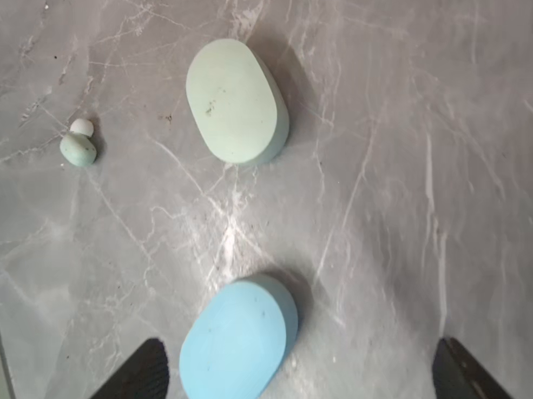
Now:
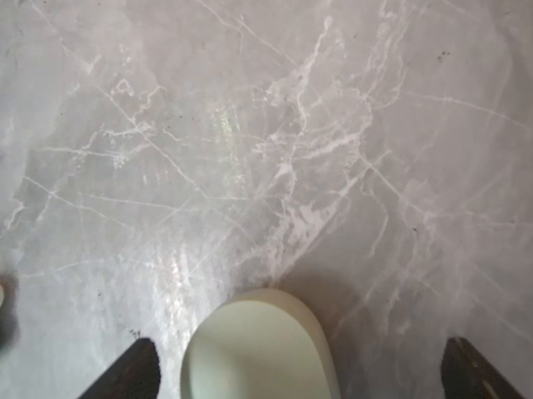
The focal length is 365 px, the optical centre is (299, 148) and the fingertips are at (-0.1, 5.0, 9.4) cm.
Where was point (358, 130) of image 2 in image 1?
out of view
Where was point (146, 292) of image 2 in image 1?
[170, 93]
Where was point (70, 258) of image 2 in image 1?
[124, 94]
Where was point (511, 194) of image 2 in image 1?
out of view
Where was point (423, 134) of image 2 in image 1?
out of view
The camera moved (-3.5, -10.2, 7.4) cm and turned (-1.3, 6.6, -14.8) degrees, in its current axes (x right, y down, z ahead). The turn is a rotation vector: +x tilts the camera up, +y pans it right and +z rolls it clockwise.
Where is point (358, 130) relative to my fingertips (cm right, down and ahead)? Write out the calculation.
In image 1: out of view, so can't triangulate
Estimated depth: about 12.4 cm
Right of the camera = (x - centre x) * depth / focal length = (358 - 299) * 12.4 / 365 = 2.0 cm
Down from the camera = (y - centre y) * depth / focal length = (130 - 148) * 12.4 / 365 = -0.6 cm
Offset = (right, down, depth) - fingertips = (2.0, -0.6, 12.4) - (-0.1, 5.0, 9.4) = (2.1, -5.6, 3.0) cm
If I closed now, would that point be between the fingertips? no
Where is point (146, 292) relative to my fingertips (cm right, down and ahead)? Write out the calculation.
In image 1: (170, 93)
Lens distortion: small
Corrected for the turn = (170, 93) rotated by (1.3, -6.6, 14.8) degrees = (141, 43)
Disparity in y = 43 - 292 = -249 px
Pixels from centre = 43 - 148 = -105 px
Depth = (focal length * move down - pixels from centre * move ahead) / disparity = (365 * (-10.2) - (-105) * 7.4) / (-249) = (-3723 - (-777)) / (-249) = -2946 / (-249) = 11.8 cm
Right of the camera: about -5.0 cm
Down from the camera: about 4.4 cm
Offset = (right, down, depth) - fingertips = (-5.0, 4.4, 11.8) - (-0.1, 5.0, 9.4) = (-4.9, -0.6, 2.4) cm
If I closed now, would that point be between the fingertips? no
